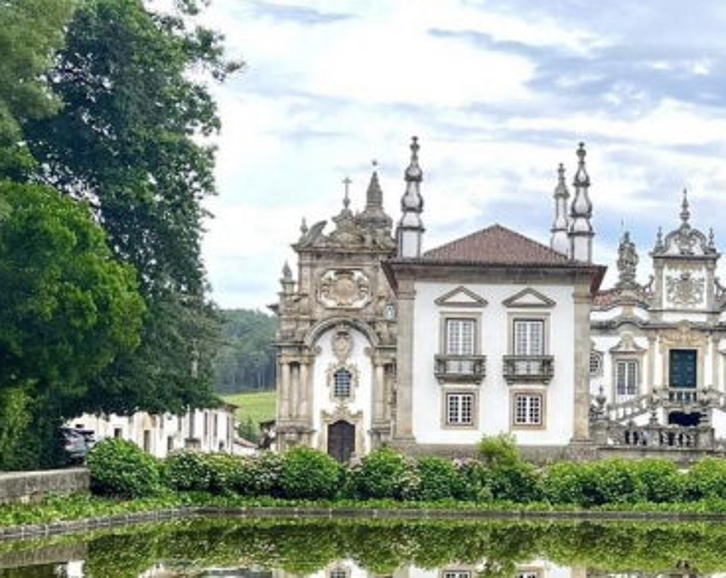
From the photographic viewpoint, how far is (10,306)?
76.4 feet

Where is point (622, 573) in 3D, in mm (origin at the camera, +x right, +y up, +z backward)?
(3032, -3325, -14360)

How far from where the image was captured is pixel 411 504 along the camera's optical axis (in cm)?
2675

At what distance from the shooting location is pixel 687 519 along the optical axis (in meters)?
24.9

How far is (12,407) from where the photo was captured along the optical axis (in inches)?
1081

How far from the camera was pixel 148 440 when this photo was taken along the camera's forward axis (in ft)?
179

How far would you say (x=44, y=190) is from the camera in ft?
81.9

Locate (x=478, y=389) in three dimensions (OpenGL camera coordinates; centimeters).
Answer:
(323, -281, -3509)

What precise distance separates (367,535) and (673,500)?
8784 mm

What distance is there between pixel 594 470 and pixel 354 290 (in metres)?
24.7

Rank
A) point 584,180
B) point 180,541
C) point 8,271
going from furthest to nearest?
point 584,180, point 8,271, point 180,541

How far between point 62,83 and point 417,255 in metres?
11.5

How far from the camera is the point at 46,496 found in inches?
907

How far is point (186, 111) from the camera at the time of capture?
30.6 meters

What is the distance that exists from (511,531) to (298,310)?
29546mm

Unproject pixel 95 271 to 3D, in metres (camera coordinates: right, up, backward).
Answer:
(-4.91, 0.29, -24.16)

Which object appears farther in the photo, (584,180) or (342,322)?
(342,322)

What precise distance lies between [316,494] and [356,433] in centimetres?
2214

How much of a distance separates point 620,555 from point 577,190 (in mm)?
21935

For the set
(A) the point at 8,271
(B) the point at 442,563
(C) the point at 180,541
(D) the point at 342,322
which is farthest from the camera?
(D) the point at 342,322

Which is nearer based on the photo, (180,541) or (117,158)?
(180,541)

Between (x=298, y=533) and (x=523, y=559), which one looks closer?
(x=523, y=559)

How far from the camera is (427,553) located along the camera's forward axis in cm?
1706
